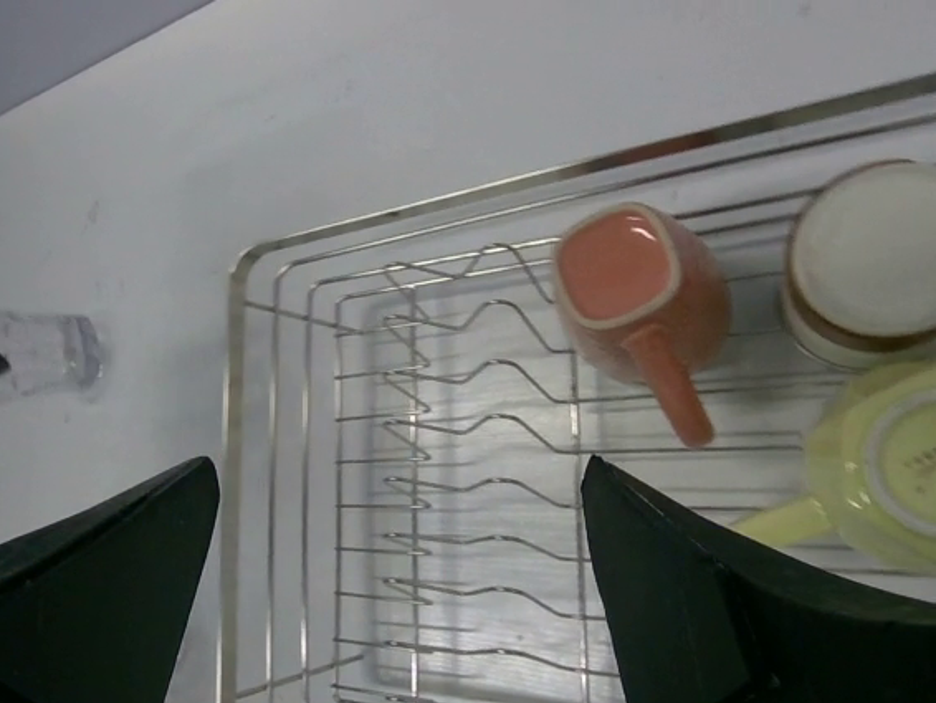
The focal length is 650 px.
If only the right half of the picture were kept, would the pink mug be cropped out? no
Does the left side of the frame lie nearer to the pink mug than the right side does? no
